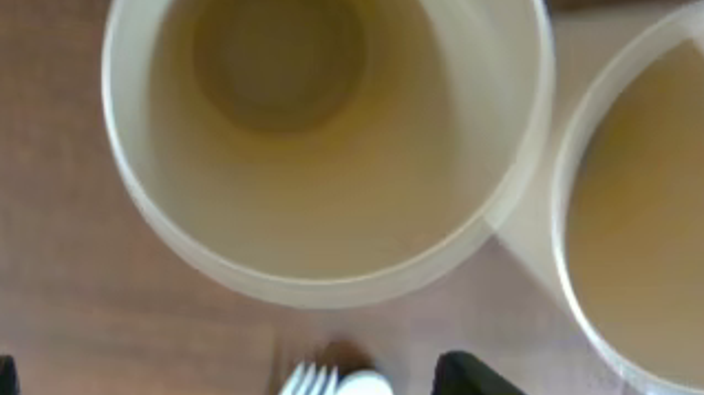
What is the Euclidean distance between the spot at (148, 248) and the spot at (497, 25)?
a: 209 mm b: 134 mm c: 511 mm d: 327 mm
a: 209 mm
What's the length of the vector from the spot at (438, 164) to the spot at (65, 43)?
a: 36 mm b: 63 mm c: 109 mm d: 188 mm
d: 188 mm
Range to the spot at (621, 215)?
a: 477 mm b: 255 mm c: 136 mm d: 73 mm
b: 255 mm
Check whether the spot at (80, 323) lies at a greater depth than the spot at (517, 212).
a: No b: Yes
b: Yes
